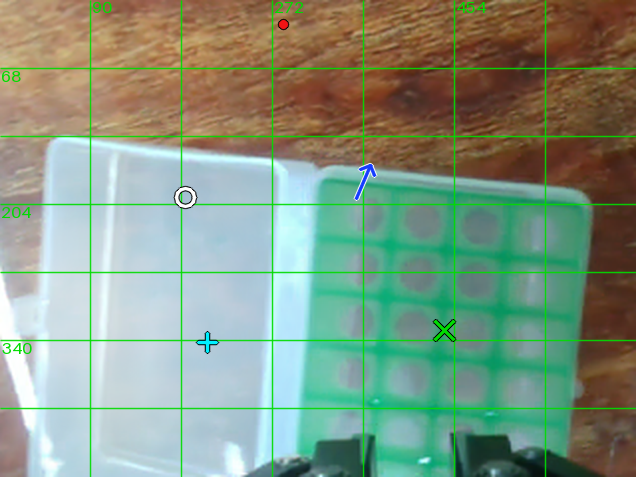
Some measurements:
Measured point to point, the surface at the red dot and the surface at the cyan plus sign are 15 centimeters apart.
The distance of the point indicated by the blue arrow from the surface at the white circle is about 8 centimeters.
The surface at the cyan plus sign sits 42 centimeters from the camera.
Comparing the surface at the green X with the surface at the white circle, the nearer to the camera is the surface at the green X.
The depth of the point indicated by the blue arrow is 41 centimeters.
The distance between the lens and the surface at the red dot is 41 centimeters.
